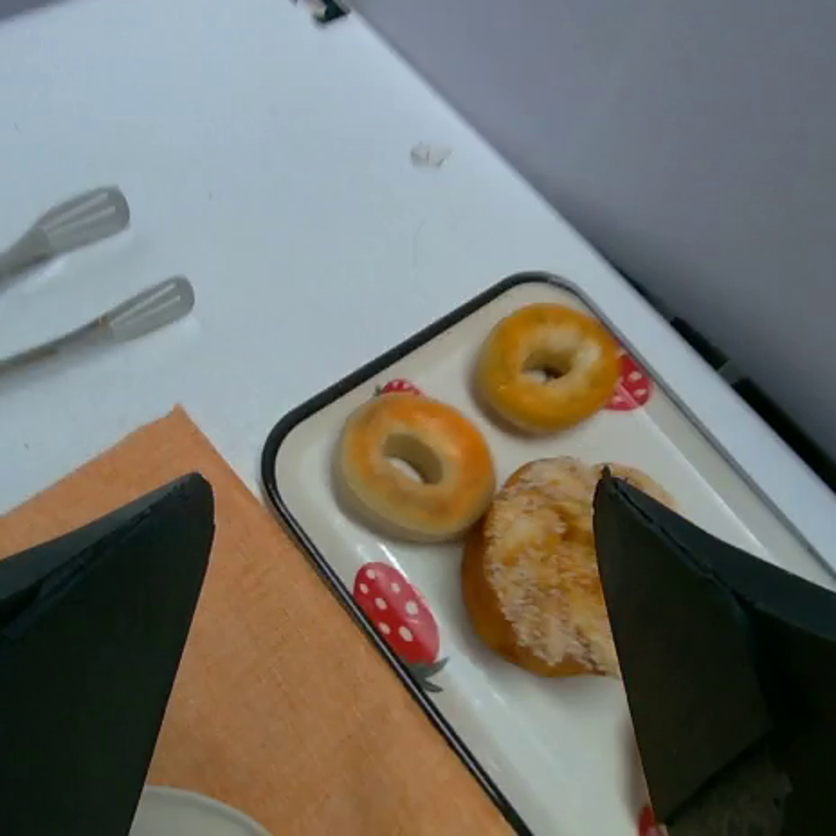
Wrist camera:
The width across the donut @ x=546, y=366 works out to 3.1 inches.
